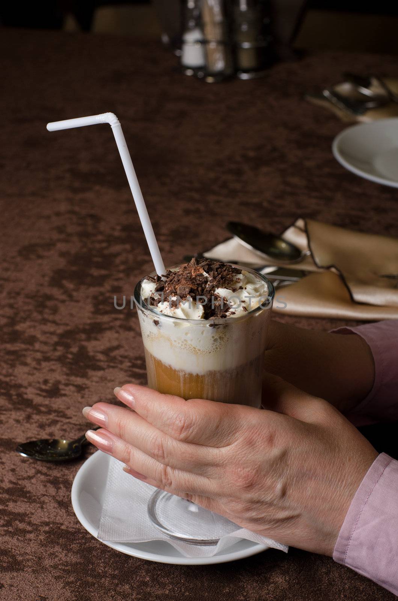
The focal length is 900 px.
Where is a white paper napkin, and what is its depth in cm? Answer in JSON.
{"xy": [139, 524], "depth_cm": 52.5}
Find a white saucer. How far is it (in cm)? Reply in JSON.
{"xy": [149, 550], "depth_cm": 50.8}
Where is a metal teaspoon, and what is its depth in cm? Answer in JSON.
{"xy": [53, 448], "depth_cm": 57.4}
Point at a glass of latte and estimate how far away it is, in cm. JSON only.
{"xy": [204, 359], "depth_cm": 51.6}
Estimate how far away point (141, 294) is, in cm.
53.3
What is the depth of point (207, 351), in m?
0.512
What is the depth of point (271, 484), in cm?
49.2
